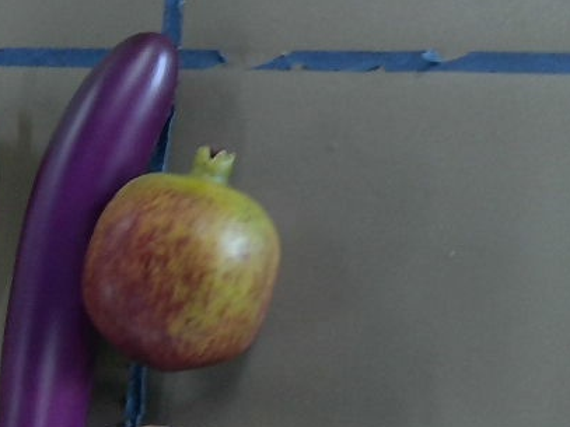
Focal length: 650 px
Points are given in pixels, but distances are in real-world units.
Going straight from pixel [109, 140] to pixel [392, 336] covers 147 mm.
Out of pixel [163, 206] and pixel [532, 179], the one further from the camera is pixel [532, 179].
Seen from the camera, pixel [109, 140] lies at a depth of 272 mm.
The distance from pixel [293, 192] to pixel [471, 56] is 101 mm.
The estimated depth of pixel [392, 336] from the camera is 282 mm.
